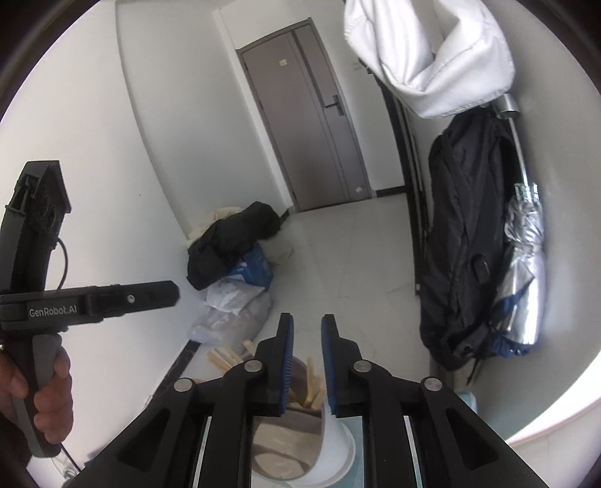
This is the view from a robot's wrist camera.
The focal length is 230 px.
(1) What depth does the camera see pixel (257, 105) at, in feet? Digits only.
Solution: 6.3
(2) I want the one farther from the camera, pixel (404, 301) or pixel (274, 107).
Solution: pixel (274, 107)
(3) What's the range from the camera to pixel (296, 200), in feet? Digits only.
Solution: 8.2
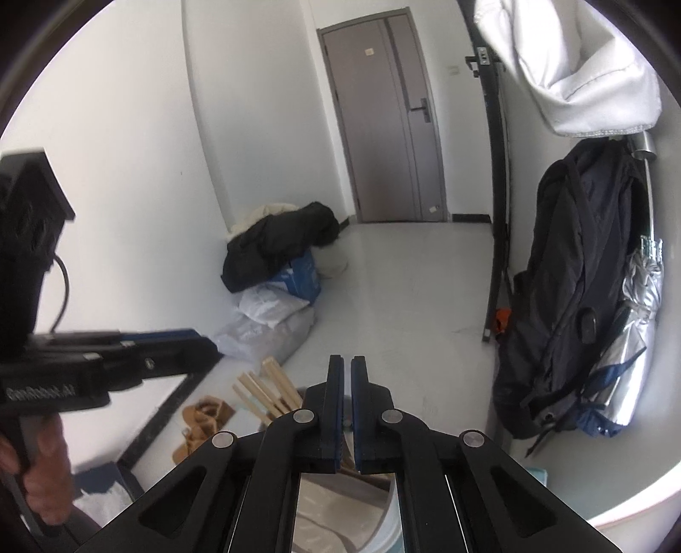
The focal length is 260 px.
(4) What depth does the camera see pixel (327, 118) at, in feet? Digits only.
Solution: 6.3
(5) I want the one farther from the camera, pixel (433, 281) or pixel (201, 382).
Solution: pixel (433, 281)
(6) What's the range from the camera to pixel (469, 352), in feet? Digits only.
Solution: 3.0
